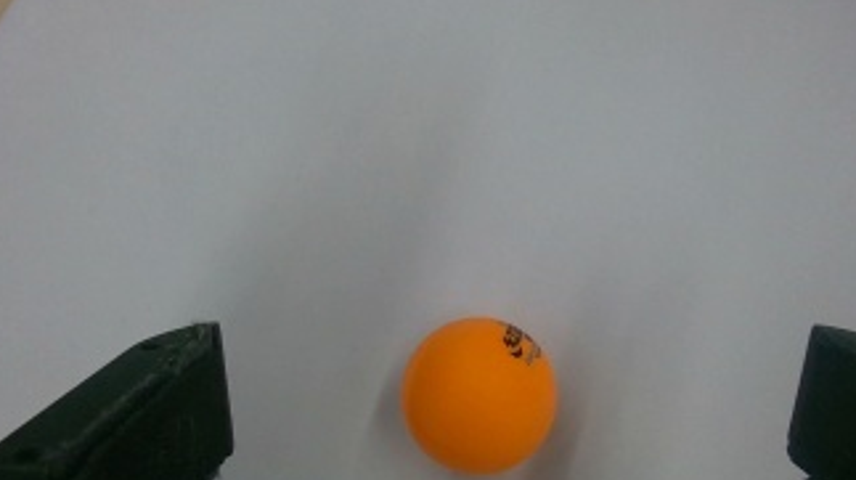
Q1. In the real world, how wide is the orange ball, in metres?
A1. 0.038

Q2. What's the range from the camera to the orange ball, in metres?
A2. 0.140

